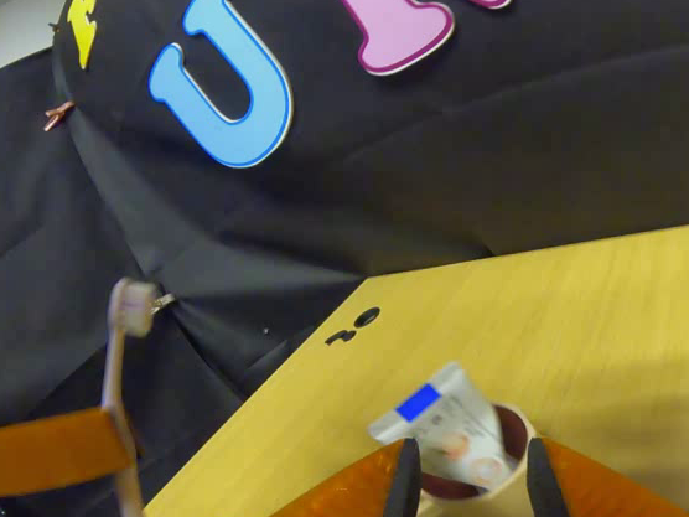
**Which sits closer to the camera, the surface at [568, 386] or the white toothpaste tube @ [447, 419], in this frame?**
white toothpaste tube @ [447, 419]

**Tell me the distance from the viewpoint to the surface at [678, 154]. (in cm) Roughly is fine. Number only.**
27

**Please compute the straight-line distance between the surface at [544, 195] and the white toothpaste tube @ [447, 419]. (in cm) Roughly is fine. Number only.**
36

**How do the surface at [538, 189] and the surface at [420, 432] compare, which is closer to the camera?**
surface at [420, 432]

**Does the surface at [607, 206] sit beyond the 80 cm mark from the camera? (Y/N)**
N

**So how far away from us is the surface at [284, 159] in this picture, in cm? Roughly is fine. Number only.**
60

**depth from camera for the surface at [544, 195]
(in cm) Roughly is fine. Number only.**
42

